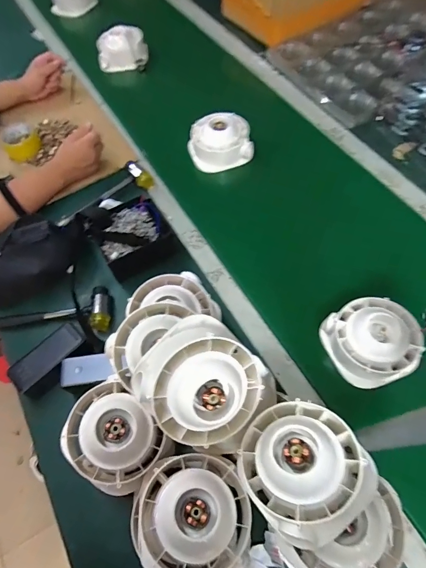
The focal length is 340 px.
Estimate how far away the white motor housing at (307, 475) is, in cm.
39.6
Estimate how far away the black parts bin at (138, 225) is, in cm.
67.7
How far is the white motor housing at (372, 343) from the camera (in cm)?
56.6
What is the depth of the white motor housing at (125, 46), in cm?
100.3
